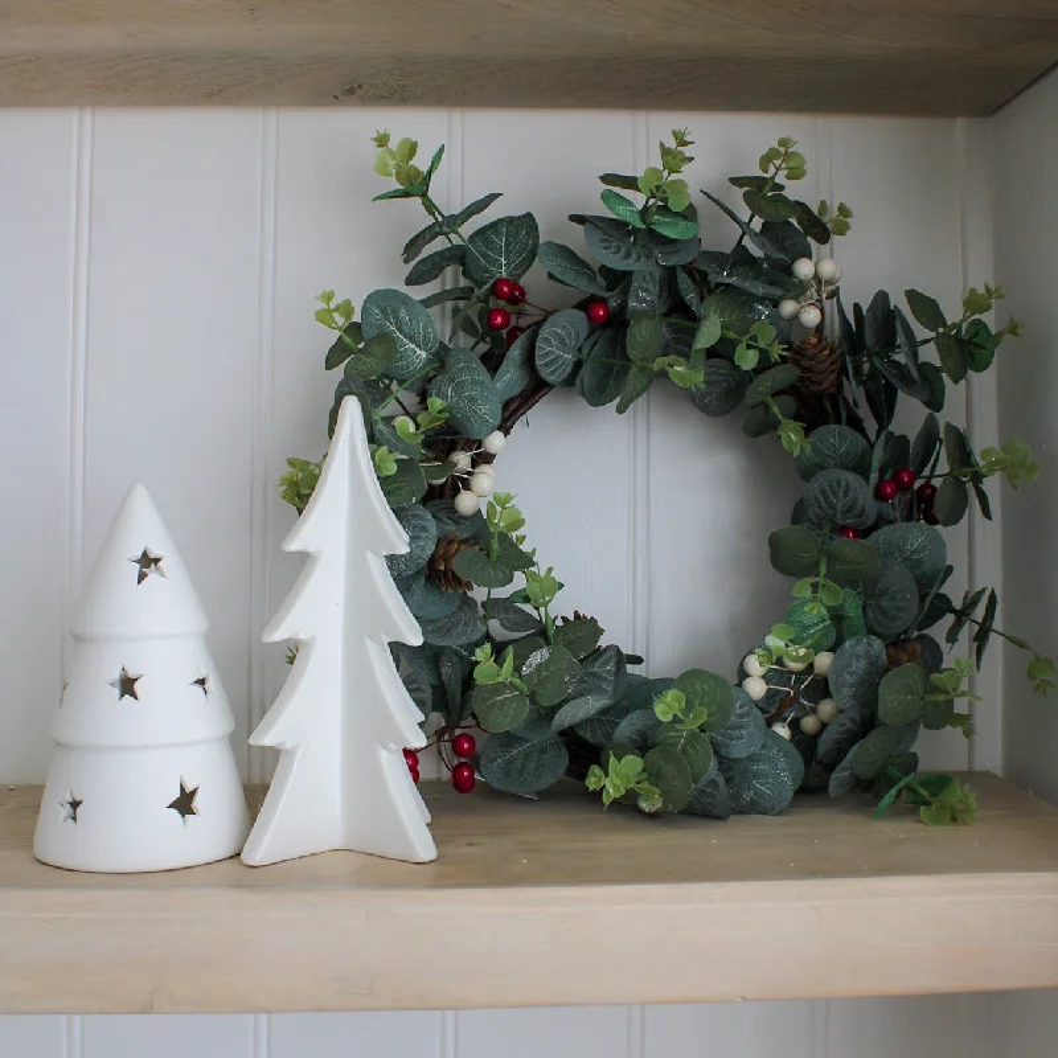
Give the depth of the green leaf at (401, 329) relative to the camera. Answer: 78.4 centimetres
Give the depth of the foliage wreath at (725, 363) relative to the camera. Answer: 82.8 centimetres
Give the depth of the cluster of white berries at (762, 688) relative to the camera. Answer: 79.9 centimetres
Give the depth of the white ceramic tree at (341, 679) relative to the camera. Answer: 72.4 centimetres
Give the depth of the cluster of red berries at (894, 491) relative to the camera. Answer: 81.0 centimetres
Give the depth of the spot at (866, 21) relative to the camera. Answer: 77.6 centimetres
